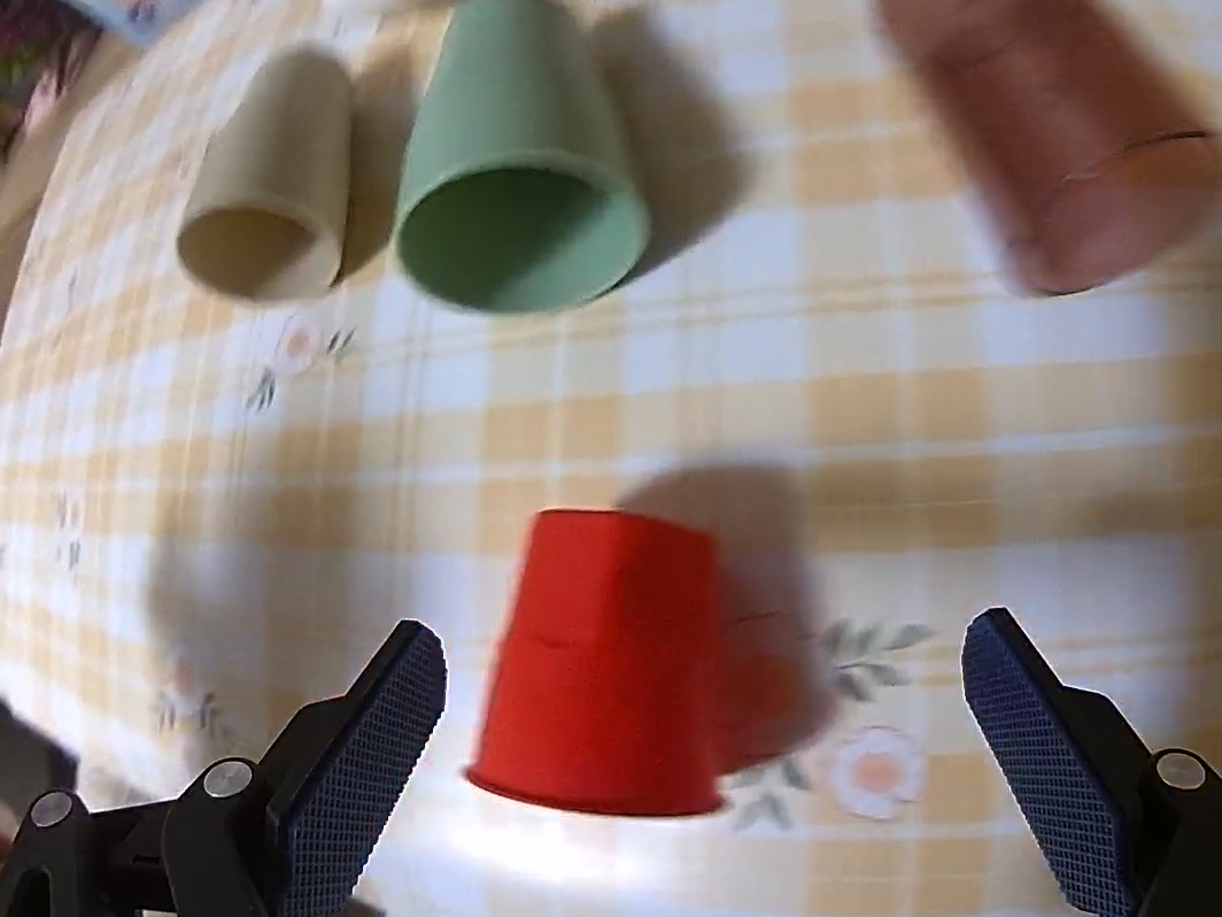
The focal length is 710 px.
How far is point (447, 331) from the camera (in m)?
0.238
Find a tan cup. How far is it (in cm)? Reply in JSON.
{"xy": [271, 197], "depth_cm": 20.9}
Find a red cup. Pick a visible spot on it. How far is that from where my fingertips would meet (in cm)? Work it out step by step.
Where the fingertips would meet: pixel (703, 640), depth ≈ 12.9 cm
Red cup: pixel (603, 721), depth ≈ 13.6 cm
Forward = object depth - fingertip depth = 13.6 - 12.9 = 0.7 cm
Right of the fingertips ≈ -2.0 cm
Down from the fingertips ≈ 2.0 cm
Total distance = √(forward² + right² + down²) = √(0.7² + (-2.0)² + 2.0²) = 2.9 cm
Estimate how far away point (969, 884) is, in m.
0.156
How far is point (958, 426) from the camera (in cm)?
18.2
